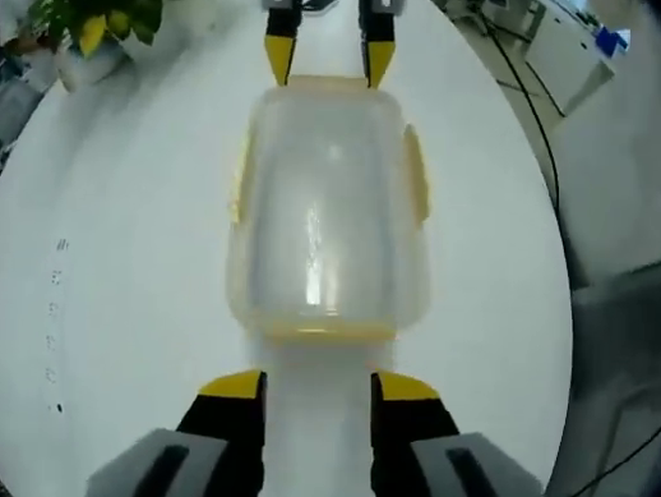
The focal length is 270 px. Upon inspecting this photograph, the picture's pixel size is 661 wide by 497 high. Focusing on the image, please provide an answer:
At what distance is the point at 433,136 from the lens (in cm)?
25.8

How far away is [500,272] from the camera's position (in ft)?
0.697

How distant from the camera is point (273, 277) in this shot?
0.688 feet

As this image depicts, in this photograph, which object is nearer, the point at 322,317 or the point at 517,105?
the point at 322,317

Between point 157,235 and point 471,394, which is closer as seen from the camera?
point 471,394

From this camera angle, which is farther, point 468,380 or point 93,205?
point 93,205

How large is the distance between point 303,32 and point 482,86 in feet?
0.957

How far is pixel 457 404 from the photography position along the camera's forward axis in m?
0.178

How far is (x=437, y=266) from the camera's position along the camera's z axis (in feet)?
0.702

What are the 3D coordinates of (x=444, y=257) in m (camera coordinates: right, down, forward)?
(0.098, 0.008, 0.217)

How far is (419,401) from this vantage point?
0.262 feet

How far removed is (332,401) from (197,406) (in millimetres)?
134

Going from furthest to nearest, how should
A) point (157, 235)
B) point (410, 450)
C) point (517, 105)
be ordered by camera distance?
point (517, 105) > point (157, 235) > point (410, 450)

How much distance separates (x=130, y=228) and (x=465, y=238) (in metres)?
0.328

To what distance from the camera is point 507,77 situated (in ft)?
5.103

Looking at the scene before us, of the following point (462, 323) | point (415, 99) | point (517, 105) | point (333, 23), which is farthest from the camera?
point (517, 105)

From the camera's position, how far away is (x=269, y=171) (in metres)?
0.239

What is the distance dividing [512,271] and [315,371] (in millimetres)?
198

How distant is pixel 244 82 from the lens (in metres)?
0.285

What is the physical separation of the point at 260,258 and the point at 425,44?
42.0cm

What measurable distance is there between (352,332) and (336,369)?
31 mm

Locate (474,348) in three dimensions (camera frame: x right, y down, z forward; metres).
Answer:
(0.121, 0.083, 0.192)

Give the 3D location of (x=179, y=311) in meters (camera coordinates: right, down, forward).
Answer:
(-0.128, 0.053, 0.199)
